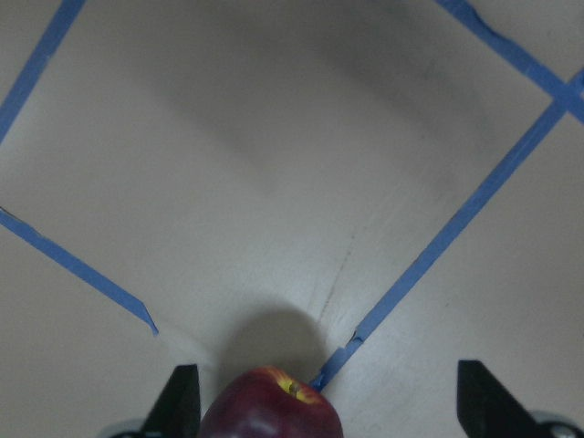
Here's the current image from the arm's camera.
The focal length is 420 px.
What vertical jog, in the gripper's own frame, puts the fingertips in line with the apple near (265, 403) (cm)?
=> 4.4 cm down
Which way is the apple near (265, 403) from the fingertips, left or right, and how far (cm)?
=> 2.7 cm to the left
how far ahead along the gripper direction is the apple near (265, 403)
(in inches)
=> 2.2 in
